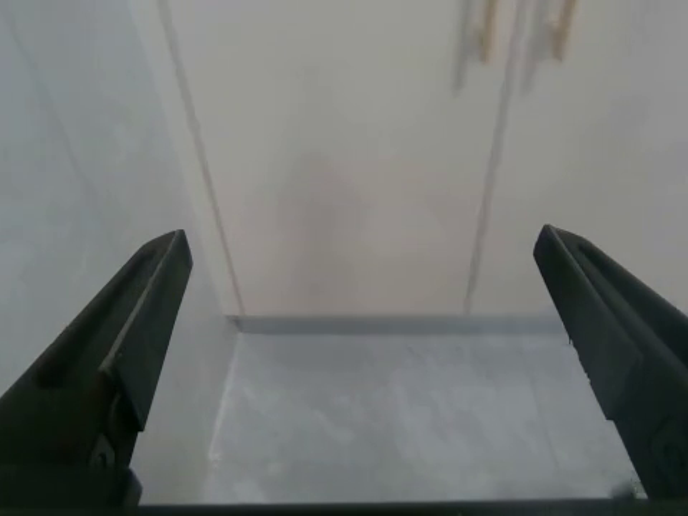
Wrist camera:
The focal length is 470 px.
The image puts the cupboard doors seen at (349, 145) at a depth of 63.3 centimeters.
A straight line from the spot at (102, 89) to the spot at (53, 304) would be 24.5 centimeters long.
The distance between the camera and the spot at (199, 162) comes out to 66.1 centimeters.
Looking through the camera, the spot at (435, 35) is about 54.0 centimeters away.
